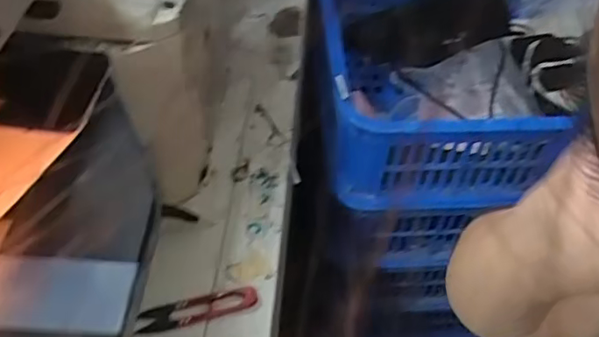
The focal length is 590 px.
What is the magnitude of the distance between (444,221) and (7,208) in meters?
0.570

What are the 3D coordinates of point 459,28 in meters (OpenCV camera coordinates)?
(0.225, -0.197, 0.819)

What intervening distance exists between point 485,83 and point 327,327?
0.450 metres

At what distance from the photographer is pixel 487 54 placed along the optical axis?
0.788 meters

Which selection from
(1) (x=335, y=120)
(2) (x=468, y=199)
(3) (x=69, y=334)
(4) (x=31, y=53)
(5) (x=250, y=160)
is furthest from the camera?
(1) (x=335, y=120)

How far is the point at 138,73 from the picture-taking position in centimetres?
45.3

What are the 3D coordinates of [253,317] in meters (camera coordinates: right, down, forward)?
(-0.038, 0.123, 0.494)

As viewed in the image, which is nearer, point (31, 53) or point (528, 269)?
point (528, 269)

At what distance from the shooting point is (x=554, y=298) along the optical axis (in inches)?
13.43

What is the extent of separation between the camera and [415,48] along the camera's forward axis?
837 millimetres

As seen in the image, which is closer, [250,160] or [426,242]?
[250,160]

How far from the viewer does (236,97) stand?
2.130ft

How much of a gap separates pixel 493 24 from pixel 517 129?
0.801 ft

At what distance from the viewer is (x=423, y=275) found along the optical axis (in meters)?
0.881

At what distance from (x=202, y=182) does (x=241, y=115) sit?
0.313 feet

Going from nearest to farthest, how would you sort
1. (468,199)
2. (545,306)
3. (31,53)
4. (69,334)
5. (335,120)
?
(69,334), (545,306), (31,53), (468,199), (335,120)

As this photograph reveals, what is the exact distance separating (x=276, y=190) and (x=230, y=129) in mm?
91

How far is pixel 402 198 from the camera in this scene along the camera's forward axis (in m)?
0.719

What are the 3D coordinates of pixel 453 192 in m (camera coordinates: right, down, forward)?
(0.188, 0.029, 0.723)

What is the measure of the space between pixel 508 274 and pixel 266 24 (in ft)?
1.590

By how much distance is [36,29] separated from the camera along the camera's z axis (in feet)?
1.413

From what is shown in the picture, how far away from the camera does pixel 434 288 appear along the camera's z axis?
35.59 inches

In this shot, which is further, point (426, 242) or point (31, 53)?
point (426, 242)
